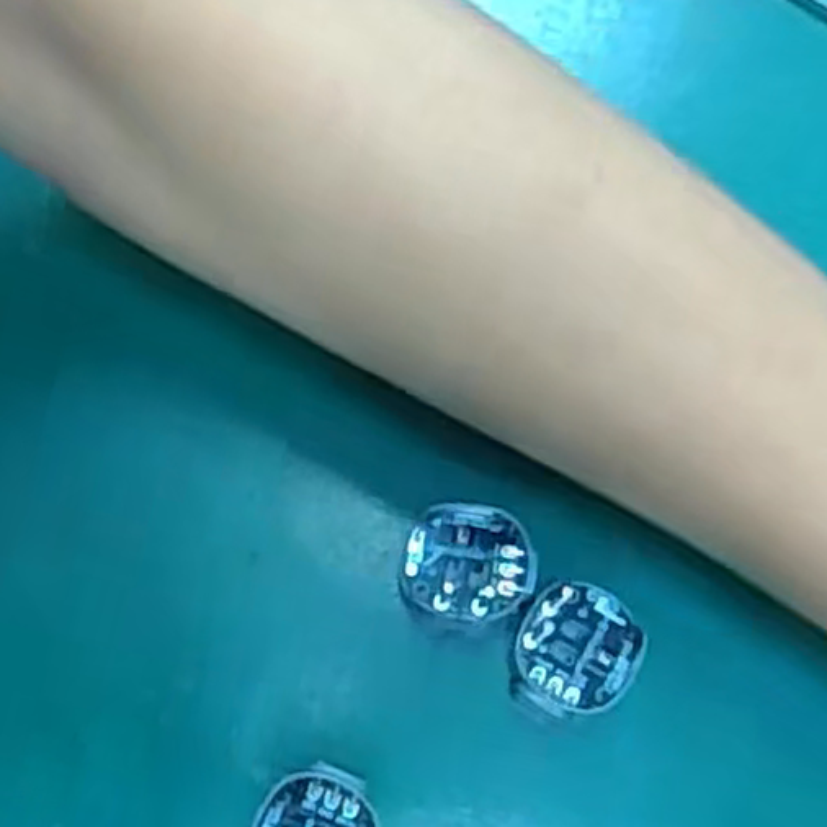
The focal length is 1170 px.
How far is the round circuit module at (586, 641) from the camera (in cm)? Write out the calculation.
Edges: (509, 647), (646, 646)
True size ≈ 2.9 cm
Apparent size = √((646 - 509)² + (647 - 646)²) = 137 px
Distance from the camera = focal length · true size / apparent size = 1170 · 2.9 / 137 = 24.8 cm
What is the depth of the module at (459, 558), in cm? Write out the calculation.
Edges: (399, 566), (538, 566)
True size ≈ 3.0 cm
Apparent size = 538 - 399 = 139 px
Distance from the camera = focal length · true size / apparent size = 1170 · 3.0 / 139 = 25.3 cm
